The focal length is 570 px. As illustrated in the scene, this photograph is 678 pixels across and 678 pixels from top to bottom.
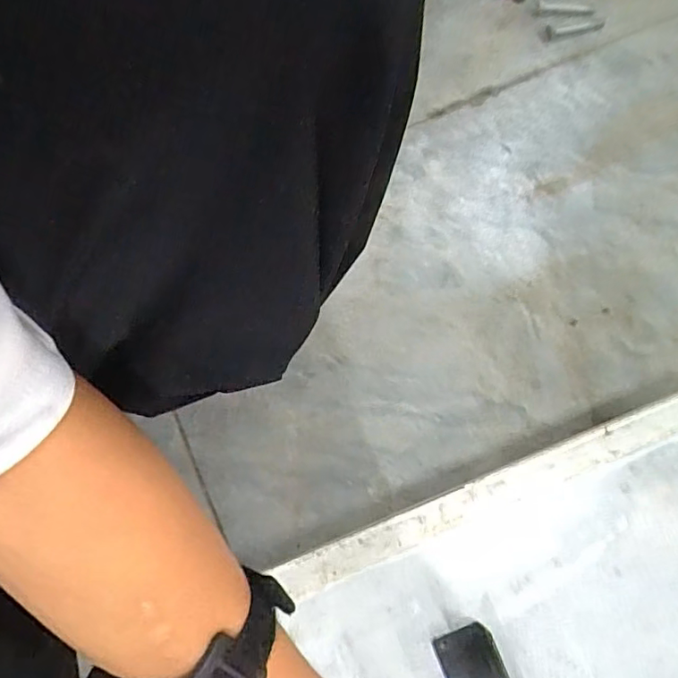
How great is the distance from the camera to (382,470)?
0.496 m

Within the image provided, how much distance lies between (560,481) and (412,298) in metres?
0.199

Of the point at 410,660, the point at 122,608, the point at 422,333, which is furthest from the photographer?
the point at 422,333

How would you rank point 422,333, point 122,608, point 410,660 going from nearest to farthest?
point 122,608, point 410,660, point 422,333

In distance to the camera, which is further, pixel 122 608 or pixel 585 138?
pixel 585 138

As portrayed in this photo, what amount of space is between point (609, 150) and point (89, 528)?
0.557m

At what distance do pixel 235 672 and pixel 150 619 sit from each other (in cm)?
4.7

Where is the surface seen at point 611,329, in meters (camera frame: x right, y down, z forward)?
(0.249, -0.009, 0.522)

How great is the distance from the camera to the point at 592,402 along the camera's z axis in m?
0.500

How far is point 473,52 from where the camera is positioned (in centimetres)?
56.7

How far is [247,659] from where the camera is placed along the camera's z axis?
0.765ft

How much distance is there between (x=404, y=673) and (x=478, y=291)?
1.068 ft

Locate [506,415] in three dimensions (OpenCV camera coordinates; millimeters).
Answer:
(148, 67, 502)

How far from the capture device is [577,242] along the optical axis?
1.770ft

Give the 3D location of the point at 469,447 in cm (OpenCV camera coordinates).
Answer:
(11.4, 9.5, 49.8)

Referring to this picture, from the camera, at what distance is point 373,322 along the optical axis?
51.2cm

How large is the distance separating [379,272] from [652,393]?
0.863 feet

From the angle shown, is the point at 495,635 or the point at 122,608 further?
the point at 495,635

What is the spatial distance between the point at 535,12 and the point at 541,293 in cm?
29.8

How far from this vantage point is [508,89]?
0.559 meters

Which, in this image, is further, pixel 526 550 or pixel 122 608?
pixel 526 550

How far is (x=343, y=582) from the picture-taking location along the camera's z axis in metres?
0.452

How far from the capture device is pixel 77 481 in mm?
183
